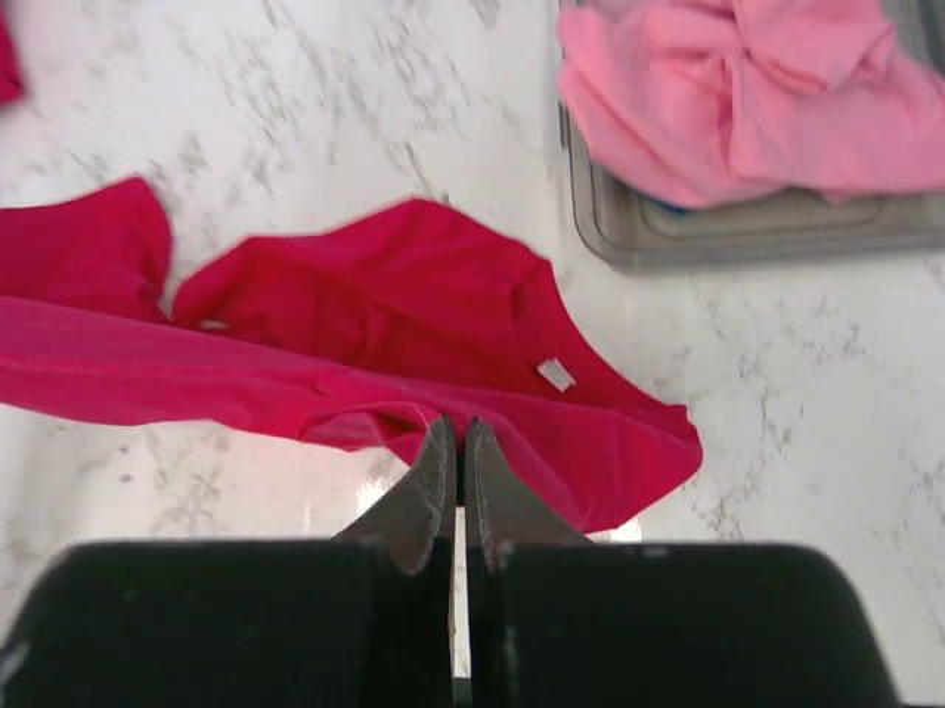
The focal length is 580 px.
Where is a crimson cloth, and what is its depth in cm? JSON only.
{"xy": [394, 320], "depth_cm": 47.4}
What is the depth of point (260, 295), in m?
0.49
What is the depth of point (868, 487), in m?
0.40
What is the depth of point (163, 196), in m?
0.56
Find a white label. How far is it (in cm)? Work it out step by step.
Location: (552, 369)
Edge pixels: (545, 362), (568, 389)
Apparent size = sqrt((568 - 545)**2 + (389 - 362)**2) = 35 px
Actual size ~ 2.7 cm
Distance from the camera = focal length * actual size / apparent size = 580 * 2.7 / 35 = 44.7 cm
